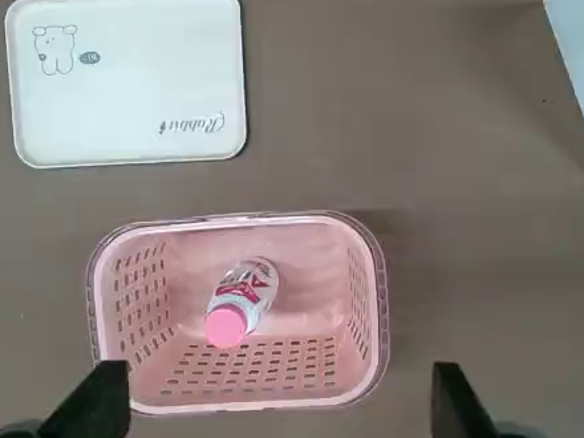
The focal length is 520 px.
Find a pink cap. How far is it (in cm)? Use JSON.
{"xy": [224, 321], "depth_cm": 47.8}
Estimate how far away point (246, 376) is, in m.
0.58
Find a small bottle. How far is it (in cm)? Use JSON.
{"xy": [243, 297], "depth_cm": 50.8}
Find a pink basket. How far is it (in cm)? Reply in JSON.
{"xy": [316, 353], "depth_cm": 62.2}
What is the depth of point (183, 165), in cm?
67.5
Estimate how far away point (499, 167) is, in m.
0.66
